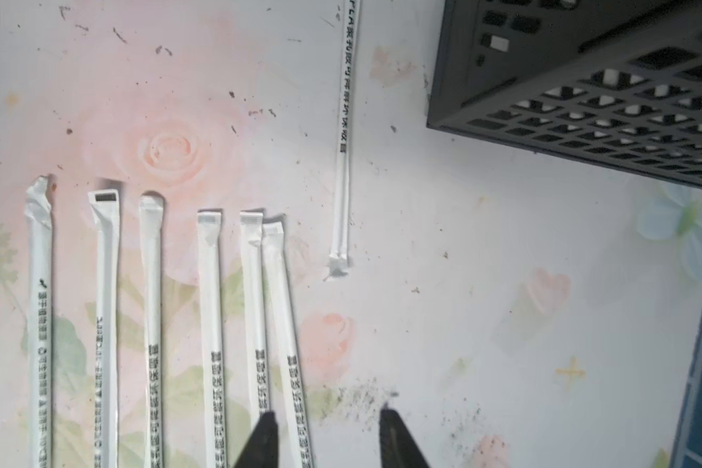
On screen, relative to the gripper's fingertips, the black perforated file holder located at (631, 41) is higher.
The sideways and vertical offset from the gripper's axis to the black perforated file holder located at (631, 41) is 102mm right and 85mm up.
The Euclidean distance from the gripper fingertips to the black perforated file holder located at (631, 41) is 150mm.
